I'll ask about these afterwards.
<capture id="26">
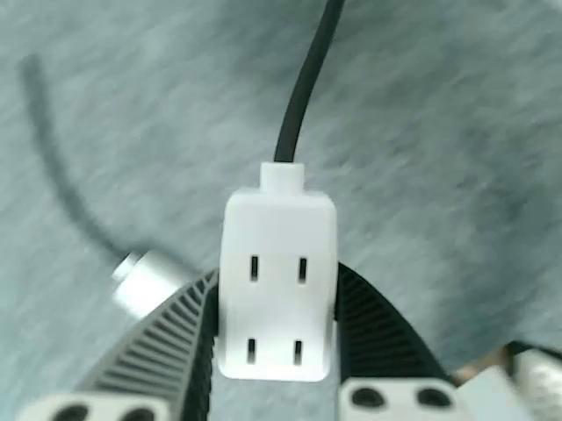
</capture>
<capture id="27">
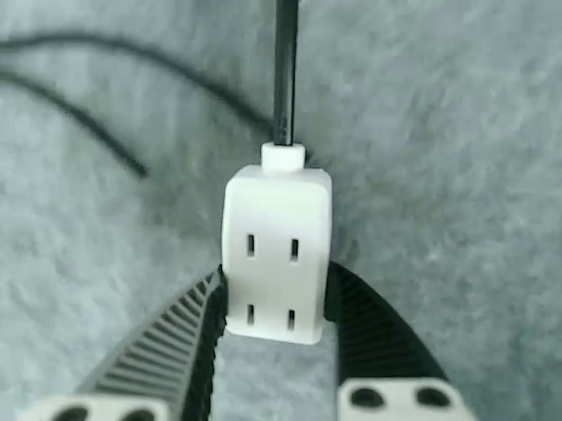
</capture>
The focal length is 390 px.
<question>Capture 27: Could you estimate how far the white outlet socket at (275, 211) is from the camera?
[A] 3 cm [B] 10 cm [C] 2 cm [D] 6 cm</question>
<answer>B</answer>
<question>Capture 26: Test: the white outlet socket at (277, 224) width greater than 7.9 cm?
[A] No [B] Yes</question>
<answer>A</answer>
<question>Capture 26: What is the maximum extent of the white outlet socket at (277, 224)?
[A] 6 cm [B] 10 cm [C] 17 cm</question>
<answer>A</answer>
